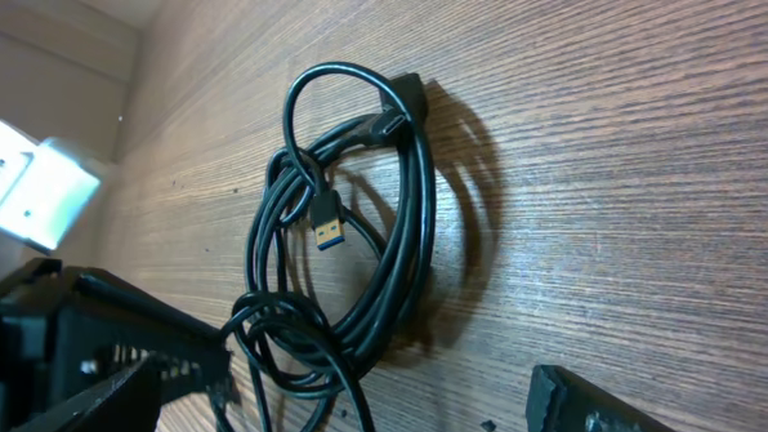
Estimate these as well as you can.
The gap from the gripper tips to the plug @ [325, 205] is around 10.7 cm.
